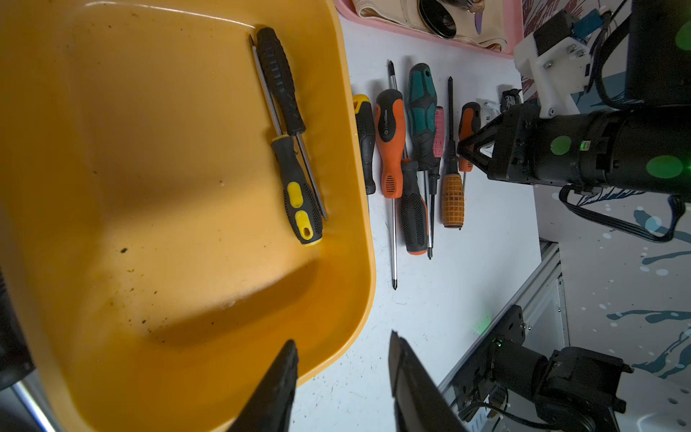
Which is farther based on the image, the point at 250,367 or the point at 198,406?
the point at 250,367

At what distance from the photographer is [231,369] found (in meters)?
0.15

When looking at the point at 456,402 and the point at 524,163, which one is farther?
the point at 456,402

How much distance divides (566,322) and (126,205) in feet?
2.75

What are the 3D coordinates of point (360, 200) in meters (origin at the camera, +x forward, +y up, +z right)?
(0.167, 0.007, 0.012)

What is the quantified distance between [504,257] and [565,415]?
0.20 meters

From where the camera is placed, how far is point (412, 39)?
11.00 inches

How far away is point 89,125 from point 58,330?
0.10 m

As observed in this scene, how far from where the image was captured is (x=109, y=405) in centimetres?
10.9

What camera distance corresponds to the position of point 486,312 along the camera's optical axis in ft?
1.27

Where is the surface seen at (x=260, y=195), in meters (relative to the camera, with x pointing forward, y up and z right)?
(0.191, 0.012, -0.066)

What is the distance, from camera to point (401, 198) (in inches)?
10.21

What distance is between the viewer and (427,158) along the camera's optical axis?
0.27 metres

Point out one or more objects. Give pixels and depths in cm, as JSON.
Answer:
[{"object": "black handle", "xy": [279, 79], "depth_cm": 18.0}, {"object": "storage box", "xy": [150, 187], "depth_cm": 15.4}, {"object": "black-and-yellow handle", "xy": [301, 201], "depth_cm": 18.7}]

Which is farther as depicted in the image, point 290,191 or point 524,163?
point 524,163

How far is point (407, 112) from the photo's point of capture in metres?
0.27

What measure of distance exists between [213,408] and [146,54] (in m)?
0.20

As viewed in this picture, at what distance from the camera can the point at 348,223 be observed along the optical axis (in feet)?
0.60
